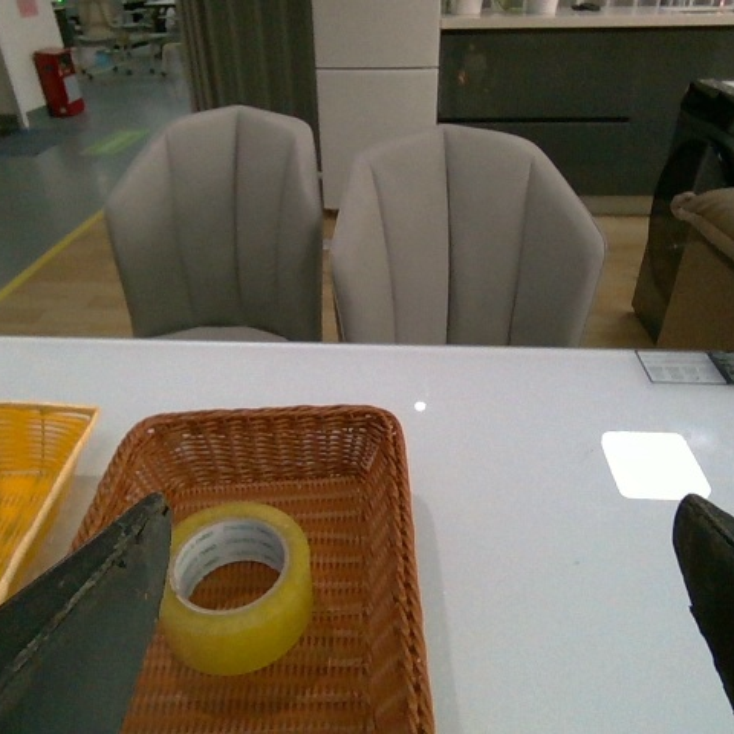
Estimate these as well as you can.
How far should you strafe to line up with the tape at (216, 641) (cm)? 10.6 to the left
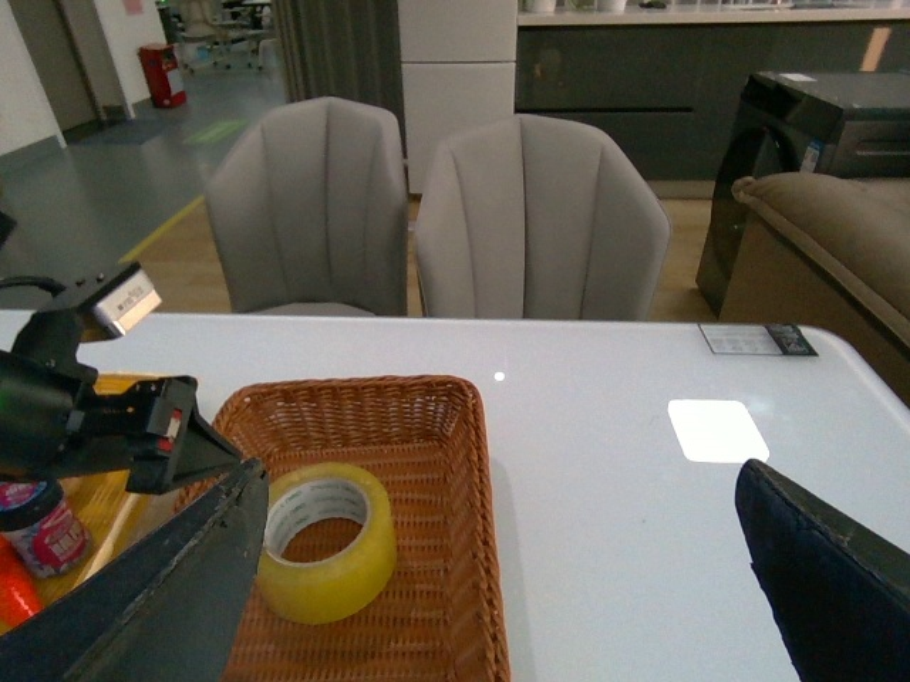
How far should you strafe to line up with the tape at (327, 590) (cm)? 9.5 to the left
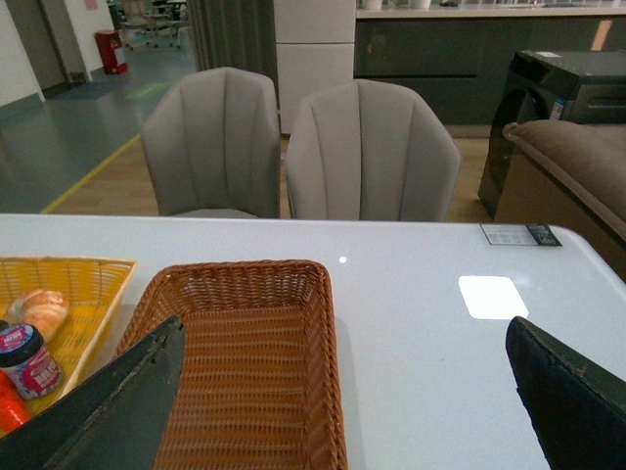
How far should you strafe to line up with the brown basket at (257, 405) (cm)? 7.2 to the left
